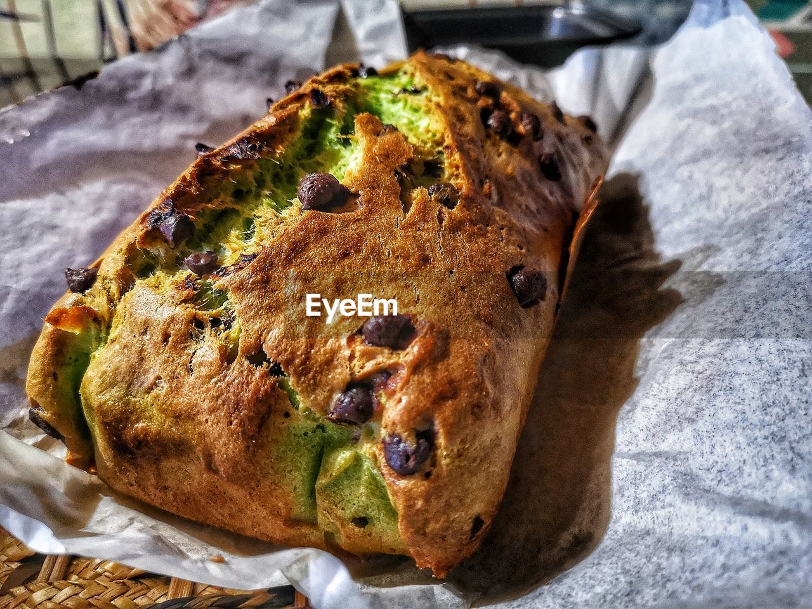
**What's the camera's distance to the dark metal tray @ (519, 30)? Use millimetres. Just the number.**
398

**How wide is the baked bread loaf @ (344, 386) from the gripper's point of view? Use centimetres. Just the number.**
12.1

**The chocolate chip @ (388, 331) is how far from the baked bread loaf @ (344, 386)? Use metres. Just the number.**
0.017

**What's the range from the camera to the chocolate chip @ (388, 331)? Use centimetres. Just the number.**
21.9

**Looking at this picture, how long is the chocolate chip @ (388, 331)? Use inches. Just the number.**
0.5

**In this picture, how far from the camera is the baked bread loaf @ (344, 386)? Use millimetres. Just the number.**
219

